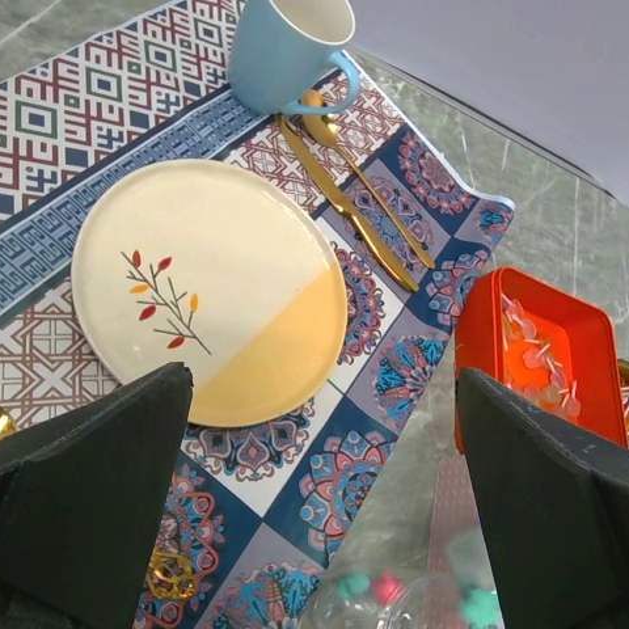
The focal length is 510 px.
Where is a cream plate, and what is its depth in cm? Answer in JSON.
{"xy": [201, 267], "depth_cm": 37.9}
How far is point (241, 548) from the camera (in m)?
0.34
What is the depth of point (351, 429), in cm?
41.2
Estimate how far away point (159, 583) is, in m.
0.31
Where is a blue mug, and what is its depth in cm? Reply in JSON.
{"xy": [287, 39], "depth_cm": 38.2}
